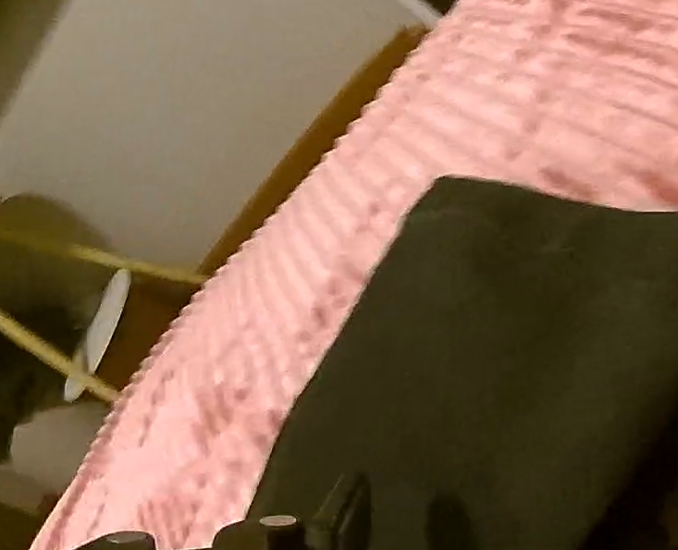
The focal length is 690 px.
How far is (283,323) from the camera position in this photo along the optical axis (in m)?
0.29

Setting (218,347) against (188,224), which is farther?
(188,224)

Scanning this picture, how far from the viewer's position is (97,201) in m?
1.77

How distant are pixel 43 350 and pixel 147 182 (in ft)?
1.68

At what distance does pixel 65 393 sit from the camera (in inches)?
67.35

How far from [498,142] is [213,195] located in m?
1.62

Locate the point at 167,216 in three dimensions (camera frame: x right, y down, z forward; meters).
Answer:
(-0.464, -0.160, 1.818)

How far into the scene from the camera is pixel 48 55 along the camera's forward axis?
5.022 ft

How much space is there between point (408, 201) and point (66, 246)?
1.64 m

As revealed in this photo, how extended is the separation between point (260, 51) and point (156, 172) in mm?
414

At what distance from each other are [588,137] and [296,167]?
1.57m

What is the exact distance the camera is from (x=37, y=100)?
1.59 m

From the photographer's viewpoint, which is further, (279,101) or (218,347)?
(279,101)

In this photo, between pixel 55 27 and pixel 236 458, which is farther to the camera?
pixel 55 27

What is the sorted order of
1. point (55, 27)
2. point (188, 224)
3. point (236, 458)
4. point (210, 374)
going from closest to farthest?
1. point (236, 458)
2. point (210, 374)
3. point (55, 27)
4. point (188, 224)

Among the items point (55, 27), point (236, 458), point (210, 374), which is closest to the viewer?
point (236, 458)

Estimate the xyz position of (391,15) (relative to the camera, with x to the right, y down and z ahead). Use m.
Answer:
(0.112, -0.630, 1.580)

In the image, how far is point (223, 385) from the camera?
1.004ft

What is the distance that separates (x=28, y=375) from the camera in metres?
1.70

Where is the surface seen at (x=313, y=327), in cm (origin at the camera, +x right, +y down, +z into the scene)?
(-1.0, 2.1, 27.3)

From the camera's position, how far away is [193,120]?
66.18 inches

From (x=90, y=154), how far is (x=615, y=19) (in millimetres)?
1668

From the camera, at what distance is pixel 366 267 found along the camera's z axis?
268 mm
